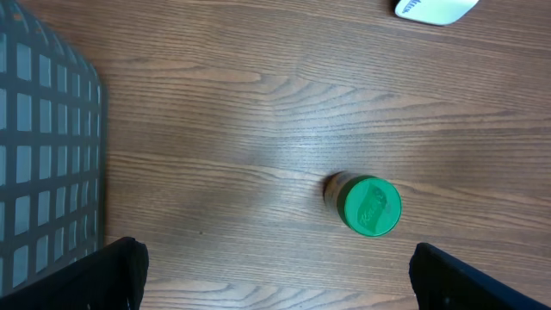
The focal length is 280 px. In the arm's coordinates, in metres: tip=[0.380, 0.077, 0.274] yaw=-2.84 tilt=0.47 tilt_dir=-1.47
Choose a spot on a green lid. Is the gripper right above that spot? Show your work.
Green lid: at (374, 201)
Going straight down, the gripper lands at: (255, 180)
Gap right in the picture ≈ 0.126 m
Gap up in the picture ≈ -0.015 m
Picture right, in the arm's axes = (cos(yaw), sin(yaw)) = (cos(-2.84), sin(-2.84)) = (-0.955, -0.297)
Picture up, in the arm's axes = (-sin(yaw), cos(yaw)) = (0.297, -0.955)
Move = gap right × picture right + gap up × picture up = 0.126 × (-0.955, -0.297) + (-0.015) × (0.297, -0.955) = (-0.125, -0.023) m
New position = tip + move = (0.380, 0.077) + (-0.125, -0.023) = (0.255, 0.054) m
Distance to move = √((-0.125)² + (-0.023)²) = 0.127 m
Lined up (within 0.02 m)? 0.127 ≥ 0.02, so no
